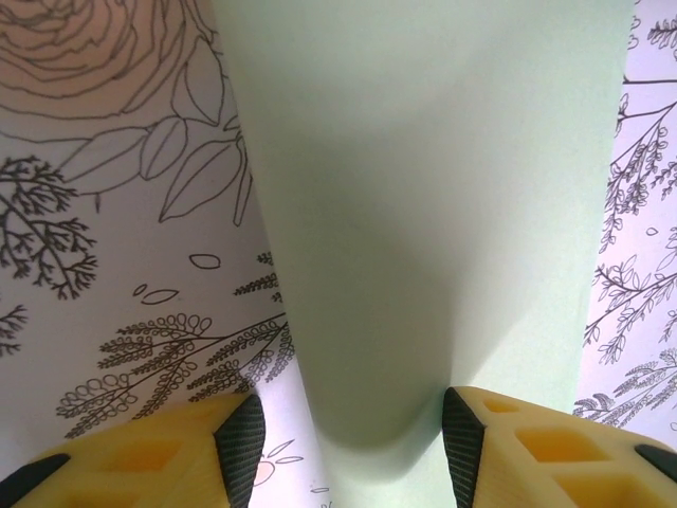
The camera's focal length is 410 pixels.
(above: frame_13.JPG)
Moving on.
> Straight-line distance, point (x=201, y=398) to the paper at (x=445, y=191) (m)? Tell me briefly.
Best guess: 0.067 m.
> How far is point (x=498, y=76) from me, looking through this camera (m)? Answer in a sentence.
Its depth is about 0.082 m.
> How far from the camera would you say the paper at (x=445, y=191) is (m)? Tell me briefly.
About 0.087 m.
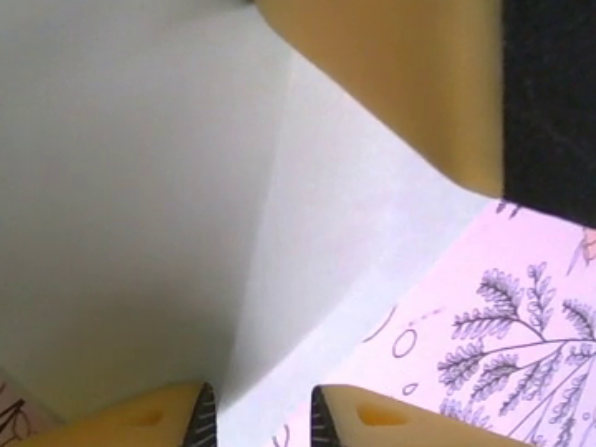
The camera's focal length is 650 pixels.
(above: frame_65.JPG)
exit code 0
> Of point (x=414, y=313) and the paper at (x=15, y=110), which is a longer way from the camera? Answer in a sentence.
Point (x=414, y=313), it's more distant.
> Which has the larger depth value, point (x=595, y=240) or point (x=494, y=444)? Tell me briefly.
Farther: point (x=595, y=240)
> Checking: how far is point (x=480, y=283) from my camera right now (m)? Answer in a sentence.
It's 0.140 m away.
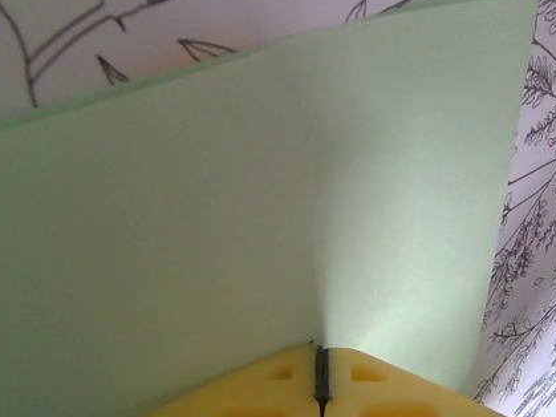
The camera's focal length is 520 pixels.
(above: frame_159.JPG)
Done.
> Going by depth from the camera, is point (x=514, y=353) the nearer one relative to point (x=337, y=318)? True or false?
false
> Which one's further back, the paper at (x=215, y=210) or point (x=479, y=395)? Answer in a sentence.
That would be point (x=479, y=395).
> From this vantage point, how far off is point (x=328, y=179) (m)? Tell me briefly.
Roughly 0.078 m.
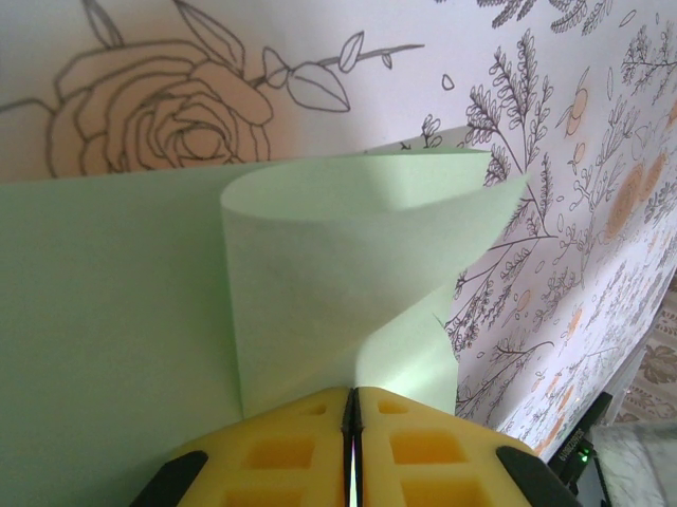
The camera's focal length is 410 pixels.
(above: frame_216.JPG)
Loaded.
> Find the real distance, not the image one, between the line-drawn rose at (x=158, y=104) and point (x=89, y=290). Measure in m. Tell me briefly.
Around 0.023 m.
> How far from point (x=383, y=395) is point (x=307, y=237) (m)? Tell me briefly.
Around 0.039 m, point to point.
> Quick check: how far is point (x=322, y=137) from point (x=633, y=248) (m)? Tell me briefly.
Roughly 0.275 m.
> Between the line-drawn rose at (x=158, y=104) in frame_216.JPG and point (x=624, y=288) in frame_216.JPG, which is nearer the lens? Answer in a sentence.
That would be the line-drawn rose at (x=158, y=104) in frame_216.JPG.
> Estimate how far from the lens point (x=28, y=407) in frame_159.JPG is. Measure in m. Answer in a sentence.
It's 0.064 m away.
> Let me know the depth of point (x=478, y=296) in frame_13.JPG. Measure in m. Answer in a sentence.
That's 0.101 m.
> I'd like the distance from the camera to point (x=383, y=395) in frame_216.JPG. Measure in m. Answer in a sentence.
I'd say 0.083 m.
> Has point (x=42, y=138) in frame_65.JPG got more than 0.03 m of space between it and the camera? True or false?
true
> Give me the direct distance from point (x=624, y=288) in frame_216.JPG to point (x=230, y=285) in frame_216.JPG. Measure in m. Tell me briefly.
0.323 m
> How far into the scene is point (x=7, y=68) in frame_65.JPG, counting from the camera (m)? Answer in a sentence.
Its depth is about 0.065 m.
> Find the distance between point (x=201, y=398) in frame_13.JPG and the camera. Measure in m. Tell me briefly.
Somewhere near 0.085 m.
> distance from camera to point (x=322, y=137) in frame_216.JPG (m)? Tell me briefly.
Somewhere near 0.062 m.
